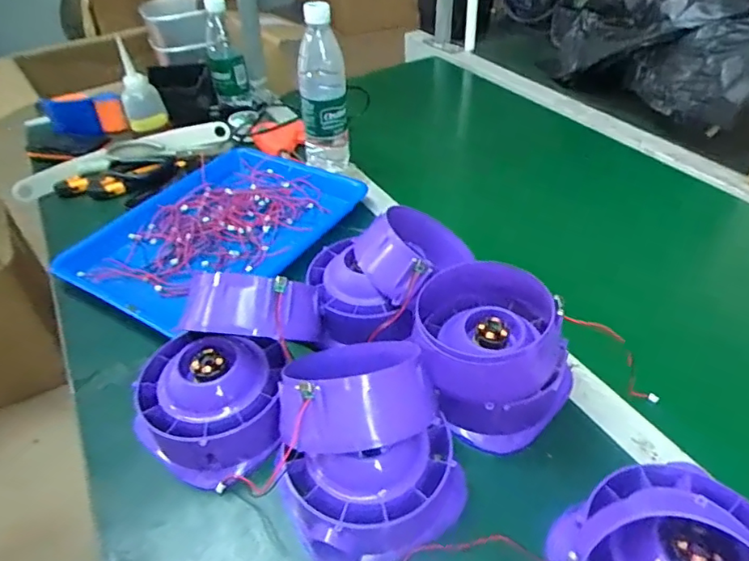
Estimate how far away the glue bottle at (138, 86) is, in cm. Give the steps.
Endpoints: (118, 34), (152, 131)
True size ~ 16.8 cm
Apparent size = sqrt((152 - 118)**2 + (131 - 34)**2) = 103 px
Focal length ~ 540 px
Depth = focal length * true size / apparent size = 540 * 16.8 / 103 = 88.1 cm
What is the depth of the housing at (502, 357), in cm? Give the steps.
Endpoints: (491, 261), (492, 453)
True size ~ 17.3 cm
Apparent size = sqrt((492 - 491)**2 + (453 - 261)**2) = 192 px
Depth = focal length * true size / apparent size = 540 * 17.3 / 192 = 48.7 cm
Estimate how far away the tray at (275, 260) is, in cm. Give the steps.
Endpoints: (51, 272), (366, 189)
True size ~ 42.5 cm
Apparent size = sqrt((366 - 51)**2 + (272 - 189)**2) = 326 px
Depth = focal length * true size / apparent size = 540 * 42.5 / 326 = 70.4 cm
